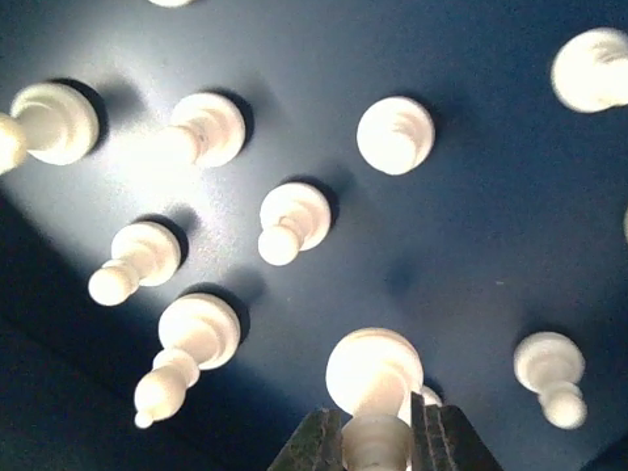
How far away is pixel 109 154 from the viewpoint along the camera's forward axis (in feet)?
0.441

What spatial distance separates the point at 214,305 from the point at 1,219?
56 millimetres

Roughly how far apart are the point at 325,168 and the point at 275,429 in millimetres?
75

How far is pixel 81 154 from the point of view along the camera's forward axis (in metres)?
0.130

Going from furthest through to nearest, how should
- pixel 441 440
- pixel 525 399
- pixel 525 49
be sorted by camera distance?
pixel 525 399, pixel 525 49, pixel 441 440

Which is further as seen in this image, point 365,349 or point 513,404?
point 513,404

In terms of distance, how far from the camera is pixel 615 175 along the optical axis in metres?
0.116

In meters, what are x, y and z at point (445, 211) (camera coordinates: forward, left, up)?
(0.126, -0.030, 0.005)

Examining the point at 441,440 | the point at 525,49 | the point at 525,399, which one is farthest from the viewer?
the point at 525,399

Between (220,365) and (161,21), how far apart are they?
0.084 meters

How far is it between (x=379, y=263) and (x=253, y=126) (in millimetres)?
42

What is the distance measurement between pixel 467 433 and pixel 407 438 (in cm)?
1.1

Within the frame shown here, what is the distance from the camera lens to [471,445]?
6.8 centimetres

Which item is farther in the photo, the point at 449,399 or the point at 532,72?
the point at 449,399

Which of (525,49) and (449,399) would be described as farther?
(449,399)

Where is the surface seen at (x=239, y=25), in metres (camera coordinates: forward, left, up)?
(0.119, 0.015, 0.044)

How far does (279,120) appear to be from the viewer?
12.5 centimetres

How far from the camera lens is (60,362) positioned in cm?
15.5

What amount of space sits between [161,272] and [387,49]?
71 millimetres

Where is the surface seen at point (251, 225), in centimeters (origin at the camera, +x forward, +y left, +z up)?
(13.5, 1.4, 0.2)

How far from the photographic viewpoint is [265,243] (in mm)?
112

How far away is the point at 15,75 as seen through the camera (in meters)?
0.131

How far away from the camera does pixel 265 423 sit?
0.155 m
